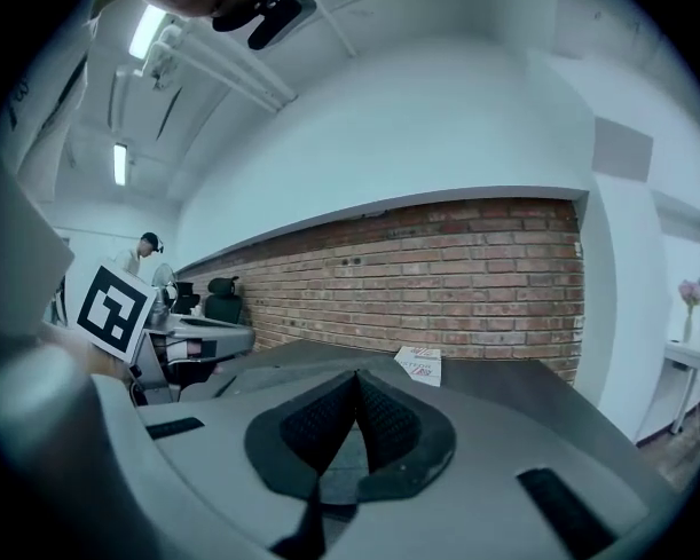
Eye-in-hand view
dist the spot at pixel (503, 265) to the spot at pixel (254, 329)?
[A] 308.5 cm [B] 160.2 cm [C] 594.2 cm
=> B
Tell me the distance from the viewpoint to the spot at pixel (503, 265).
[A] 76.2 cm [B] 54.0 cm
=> B
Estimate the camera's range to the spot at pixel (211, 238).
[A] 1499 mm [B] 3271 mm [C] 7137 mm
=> A
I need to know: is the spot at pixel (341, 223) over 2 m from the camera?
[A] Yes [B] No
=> B
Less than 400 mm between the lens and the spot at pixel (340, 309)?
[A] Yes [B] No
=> B
